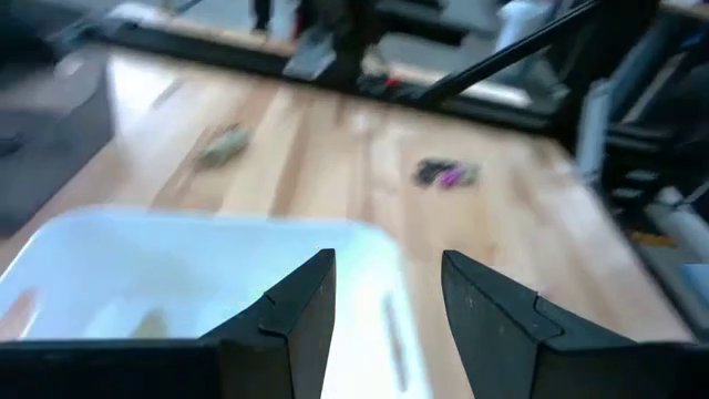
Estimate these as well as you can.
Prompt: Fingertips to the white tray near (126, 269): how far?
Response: 194 mm

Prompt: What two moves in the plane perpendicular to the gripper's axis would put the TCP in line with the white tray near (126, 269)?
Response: 156 mm to the left and 61 mm down

